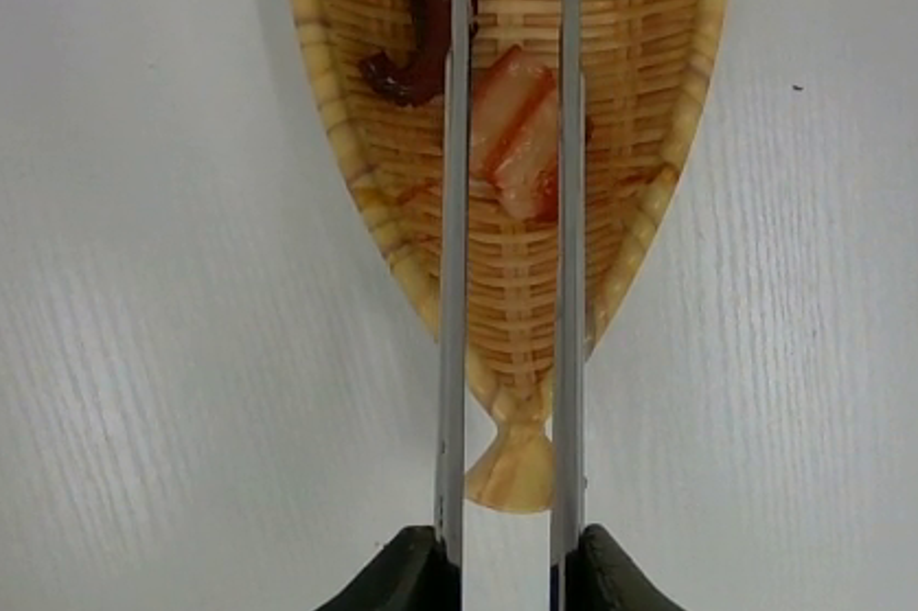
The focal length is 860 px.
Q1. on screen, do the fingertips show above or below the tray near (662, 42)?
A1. Below

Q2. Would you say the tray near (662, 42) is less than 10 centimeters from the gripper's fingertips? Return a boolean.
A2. False

